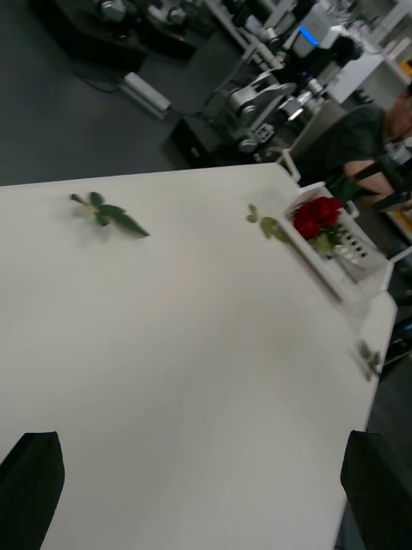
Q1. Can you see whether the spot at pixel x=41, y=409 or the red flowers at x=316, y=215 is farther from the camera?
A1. red flowers at x=316, y=215

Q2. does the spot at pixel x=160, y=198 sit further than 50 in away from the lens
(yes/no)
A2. No

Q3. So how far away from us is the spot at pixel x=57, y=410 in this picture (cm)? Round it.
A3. 38

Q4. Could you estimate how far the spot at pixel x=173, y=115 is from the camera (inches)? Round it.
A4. 111

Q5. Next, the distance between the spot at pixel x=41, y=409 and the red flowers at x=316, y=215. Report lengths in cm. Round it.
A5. 91

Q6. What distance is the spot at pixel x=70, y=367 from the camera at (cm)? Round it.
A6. 42

